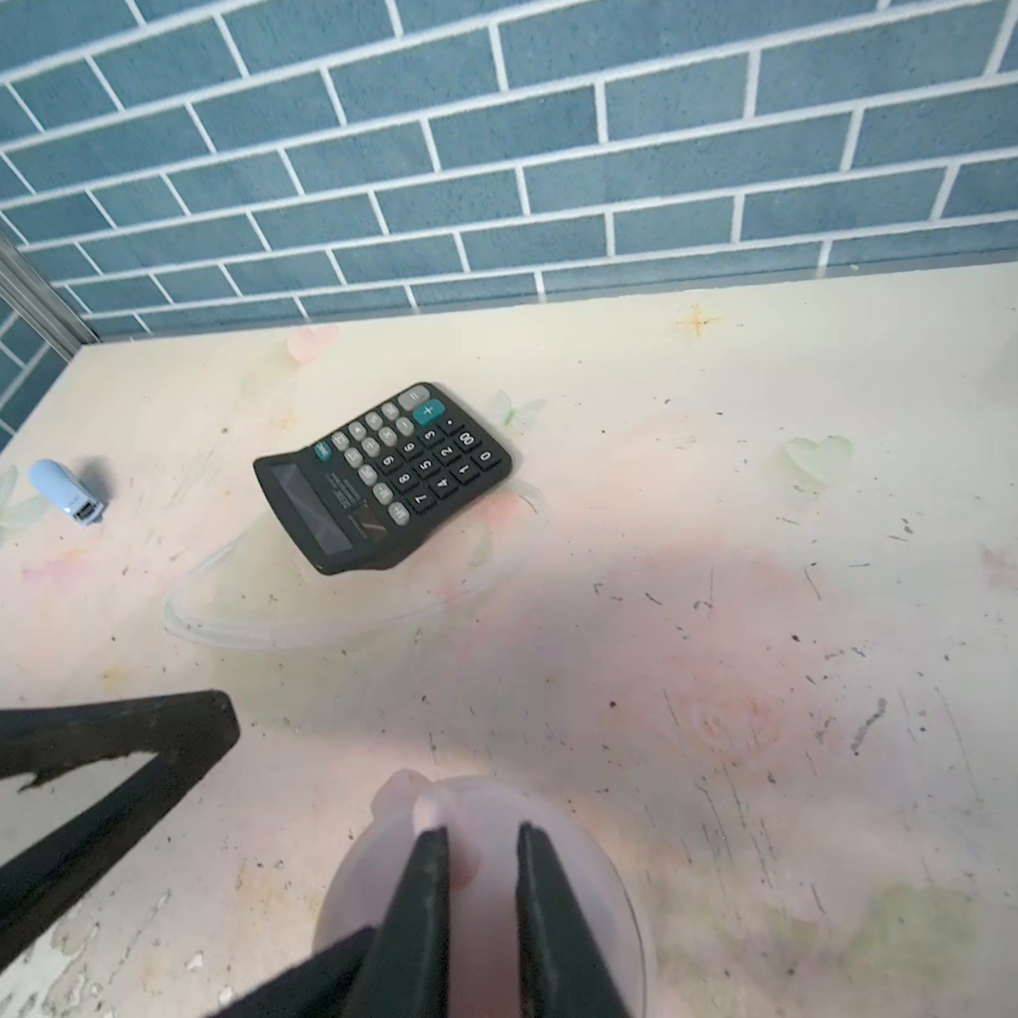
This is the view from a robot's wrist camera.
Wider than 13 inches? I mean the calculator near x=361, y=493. No
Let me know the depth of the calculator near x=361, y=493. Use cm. 38.3 centimeters
